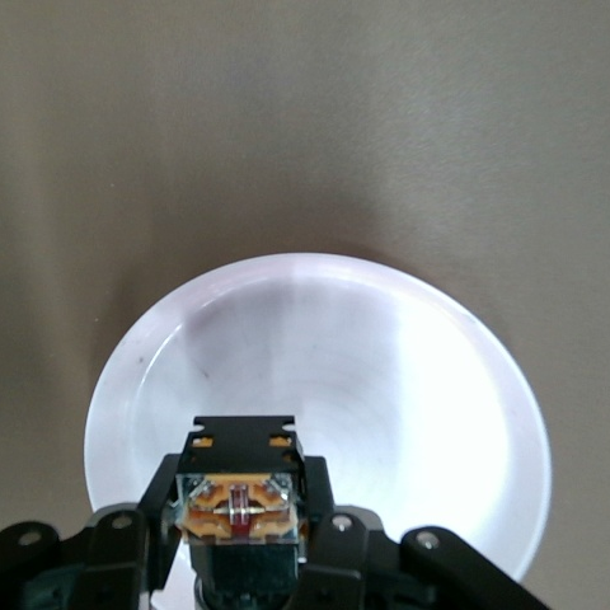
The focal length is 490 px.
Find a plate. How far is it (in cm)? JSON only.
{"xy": [402, 390], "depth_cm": 19.3}
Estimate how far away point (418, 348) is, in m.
0.188
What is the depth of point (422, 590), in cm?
10.1
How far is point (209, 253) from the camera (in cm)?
19.2
